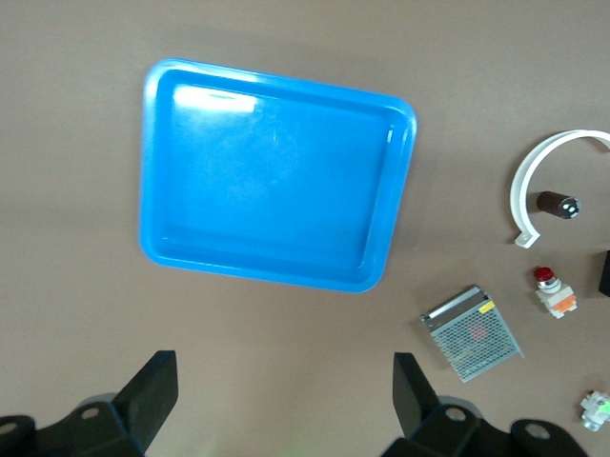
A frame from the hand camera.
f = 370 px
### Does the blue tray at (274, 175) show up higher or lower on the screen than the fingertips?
higher

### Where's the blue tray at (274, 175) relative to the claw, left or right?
left

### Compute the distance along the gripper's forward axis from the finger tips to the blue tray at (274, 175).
approximately 13.5 in

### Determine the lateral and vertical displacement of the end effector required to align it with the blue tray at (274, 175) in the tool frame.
1.4 in to the left; 4.3 in up

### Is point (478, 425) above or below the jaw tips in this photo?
below

